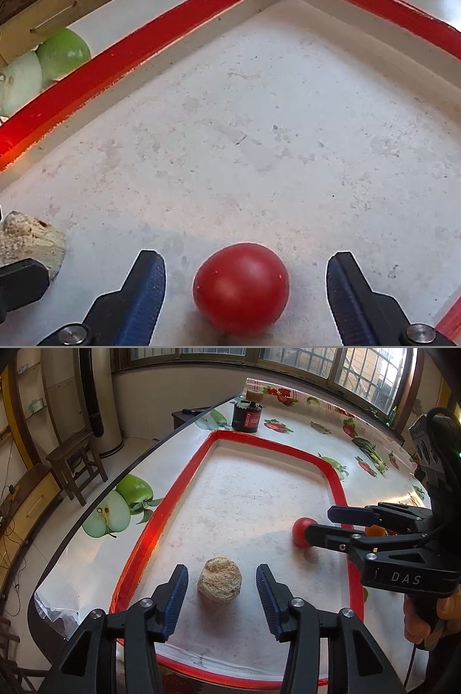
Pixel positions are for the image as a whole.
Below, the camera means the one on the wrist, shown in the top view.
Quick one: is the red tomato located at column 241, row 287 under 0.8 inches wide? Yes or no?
no
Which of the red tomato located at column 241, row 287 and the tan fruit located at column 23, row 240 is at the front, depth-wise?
the red tomato
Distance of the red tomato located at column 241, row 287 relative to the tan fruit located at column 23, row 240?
about 3.7 inches
